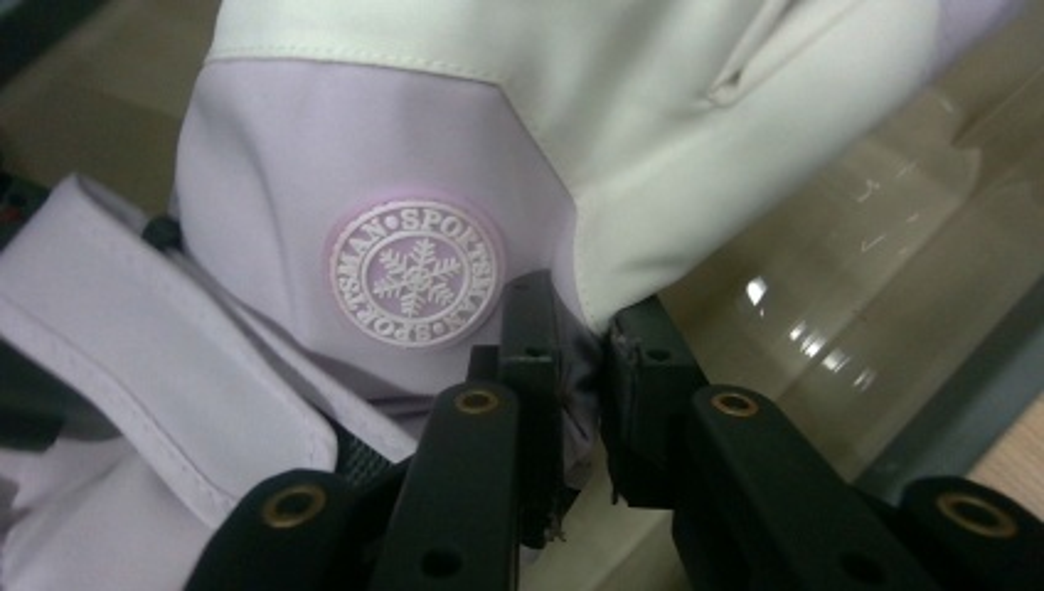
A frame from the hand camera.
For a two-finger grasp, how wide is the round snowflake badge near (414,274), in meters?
Approximately 0.026 m.
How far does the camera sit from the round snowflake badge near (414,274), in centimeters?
Approximately 8.3 cm.
